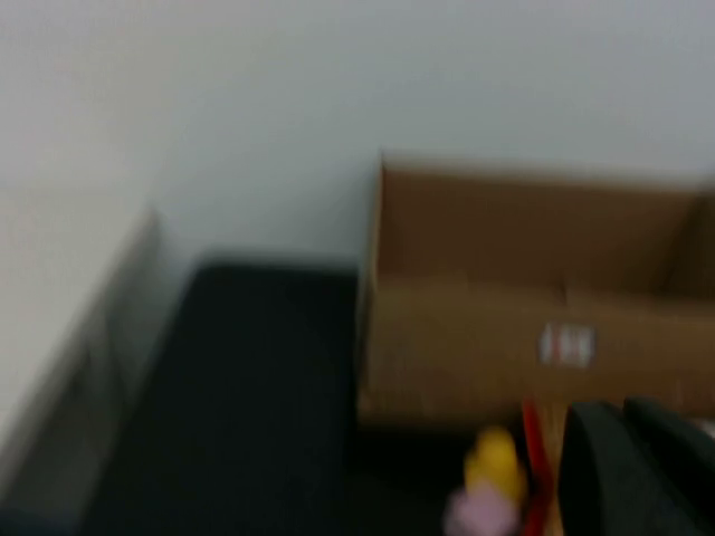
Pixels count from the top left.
Input: Quick one: depth of the yellow toy at 495,463?
Output: 19.2 inches
Input: Which of these is closer to the viewer: point 408,17 or point 458,340?
Output: Point 458,340
Input: Between point 312,290 and point 470,25, which is nearer the lens?
Output: Point 470,25
